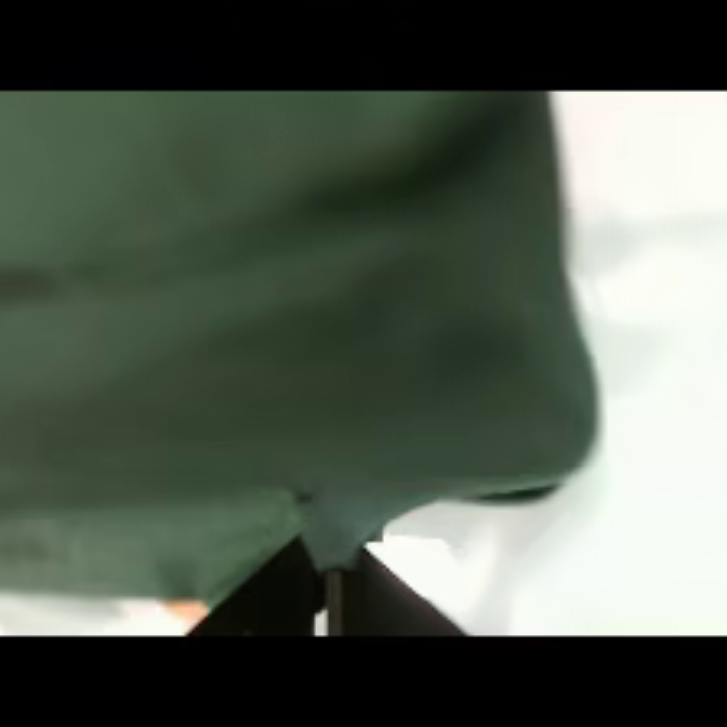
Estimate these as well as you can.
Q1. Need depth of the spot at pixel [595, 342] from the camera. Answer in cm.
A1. 20.1 centimeters.

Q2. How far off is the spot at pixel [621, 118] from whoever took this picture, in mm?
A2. 176 millimeters.

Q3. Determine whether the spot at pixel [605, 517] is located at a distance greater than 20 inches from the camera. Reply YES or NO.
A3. NO.

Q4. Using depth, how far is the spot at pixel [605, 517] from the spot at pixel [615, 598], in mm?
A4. 28 millimeters.

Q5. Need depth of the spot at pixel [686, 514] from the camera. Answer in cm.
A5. 20.6 centimeters.

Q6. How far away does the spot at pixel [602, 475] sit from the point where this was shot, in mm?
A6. 215 millimeters.

